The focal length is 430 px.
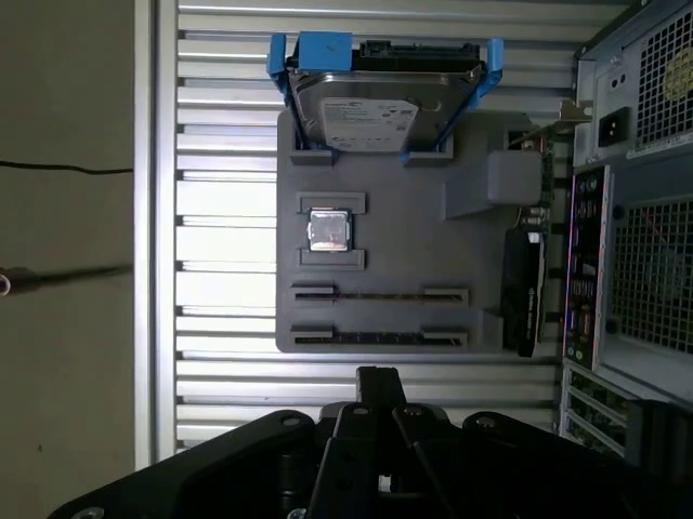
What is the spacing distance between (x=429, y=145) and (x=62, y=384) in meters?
1.265

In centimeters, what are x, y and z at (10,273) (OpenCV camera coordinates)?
(-36.6, 0.9, 45.9)

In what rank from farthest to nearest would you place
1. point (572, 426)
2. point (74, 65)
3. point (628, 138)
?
point (74, 65) > point (572, 426) > point (628, 138)

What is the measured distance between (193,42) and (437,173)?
0.237 meters

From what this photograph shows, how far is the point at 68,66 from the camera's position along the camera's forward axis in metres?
1.147

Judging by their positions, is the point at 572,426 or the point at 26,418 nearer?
the point at 572,426

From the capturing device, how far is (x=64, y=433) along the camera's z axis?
1173 millimetres

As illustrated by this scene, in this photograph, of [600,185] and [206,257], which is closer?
[600,185]

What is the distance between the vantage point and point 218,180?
0.368m

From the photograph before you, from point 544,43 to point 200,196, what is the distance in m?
0.324

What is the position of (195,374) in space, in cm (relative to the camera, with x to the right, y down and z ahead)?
(-13.4, 9.8, 37.7)

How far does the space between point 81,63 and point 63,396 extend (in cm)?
91.3

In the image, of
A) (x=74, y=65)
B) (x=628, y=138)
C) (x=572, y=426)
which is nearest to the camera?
(x=628, y=138)

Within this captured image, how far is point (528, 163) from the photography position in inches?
8.93

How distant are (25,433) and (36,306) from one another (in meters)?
0.356

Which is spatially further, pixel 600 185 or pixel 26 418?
pixel 26 418

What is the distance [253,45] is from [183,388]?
0.997 ft

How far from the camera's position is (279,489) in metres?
0.106

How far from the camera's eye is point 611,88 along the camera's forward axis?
0.335 m

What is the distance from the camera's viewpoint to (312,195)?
1.152 ft

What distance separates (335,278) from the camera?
0.361 metres

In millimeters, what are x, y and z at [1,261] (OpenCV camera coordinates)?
(-953, -9, 1166)

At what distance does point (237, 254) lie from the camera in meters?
0.370
